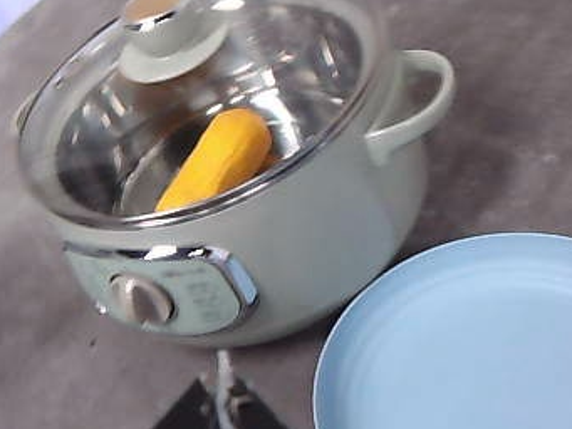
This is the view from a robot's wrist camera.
Q: Guess how far the point at (270, 191) is from the lens. Round it.
A: Approx. 0.39 metres
Q: Guess how far the point at (257, 294) is from the lens. Round it.
A: Approx. 0.42 metres
Q: Guess how far the point at (346, 347) is from the lens. Round it.
A: Approx. 0.44 metres
Q: Guess how far the point at (294, 54) is from the lens. Round it.
A: Approx. 0.53 metres
